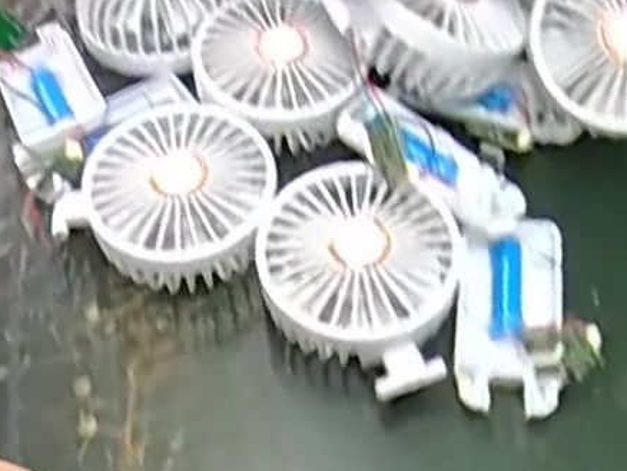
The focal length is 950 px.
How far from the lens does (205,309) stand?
0.443 metres

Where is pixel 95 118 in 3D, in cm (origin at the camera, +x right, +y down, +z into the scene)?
(-10.9, -5.8, 46.8)

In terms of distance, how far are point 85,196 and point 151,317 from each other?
0.209 ft

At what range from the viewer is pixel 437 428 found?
0.409 m

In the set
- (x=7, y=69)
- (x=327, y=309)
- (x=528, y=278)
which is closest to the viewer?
(x=327, y=309)

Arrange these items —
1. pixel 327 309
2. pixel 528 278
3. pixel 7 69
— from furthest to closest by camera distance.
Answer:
1. pixel 7 69
2. pixel 528 278
3. pixel 327 309

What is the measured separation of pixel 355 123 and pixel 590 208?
0.410 ft

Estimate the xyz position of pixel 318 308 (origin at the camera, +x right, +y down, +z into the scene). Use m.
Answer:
(0.002, 0.030, 0.395)

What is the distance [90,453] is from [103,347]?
51 millimetres

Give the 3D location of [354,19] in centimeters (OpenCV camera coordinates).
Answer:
(1.9, -10.3, 45.0)

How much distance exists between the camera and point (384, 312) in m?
0.393

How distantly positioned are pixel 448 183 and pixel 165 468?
0.179 m

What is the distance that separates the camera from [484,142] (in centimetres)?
48.0

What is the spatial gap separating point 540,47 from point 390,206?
0.346 feet

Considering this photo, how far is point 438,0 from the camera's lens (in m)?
0.447

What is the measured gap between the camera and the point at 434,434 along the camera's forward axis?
0.408 m

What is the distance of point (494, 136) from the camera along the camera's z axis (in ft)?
1.573

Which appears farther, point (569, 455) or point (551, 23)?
point (551, 23)

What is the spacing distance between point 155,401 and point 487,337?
0.149m

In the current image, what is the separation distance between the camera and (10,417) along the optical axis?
1.337 ft

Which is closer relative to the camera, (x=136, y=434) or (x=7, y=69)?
(x=136, y=434)

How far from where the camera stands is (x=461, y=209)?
1.446 feet

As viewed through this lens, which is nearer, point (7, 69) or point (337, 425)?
point (337, 425)
